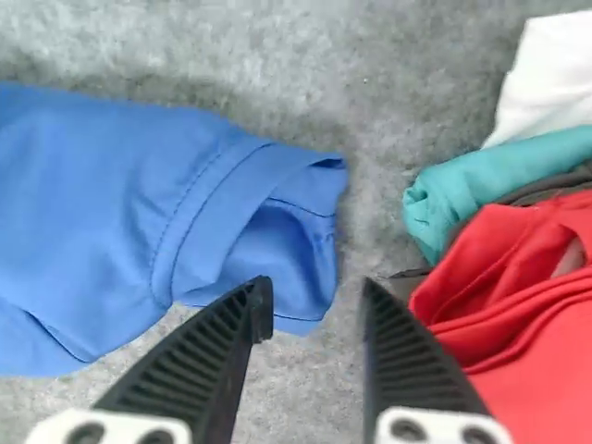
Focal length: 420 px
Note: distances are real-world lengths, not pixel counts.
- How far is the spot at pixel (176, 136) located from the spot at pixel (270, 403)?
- Roughly 16.3 centimetres.
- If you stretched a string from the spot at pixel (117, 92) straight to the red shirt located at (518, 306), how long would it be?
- Roughly 17.0 centimetres.
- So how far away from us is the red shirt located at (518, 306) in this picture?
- Roughly 12.5 centimetres.
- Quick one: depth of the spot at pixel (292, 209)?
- Roughly 18.7 centimetres.
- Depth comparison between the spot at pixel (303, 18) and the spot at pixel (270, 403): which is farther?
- The spot at pixel (270, 403).
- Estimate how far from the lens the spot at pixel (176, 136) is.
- Roughly 16.6 centimetres.
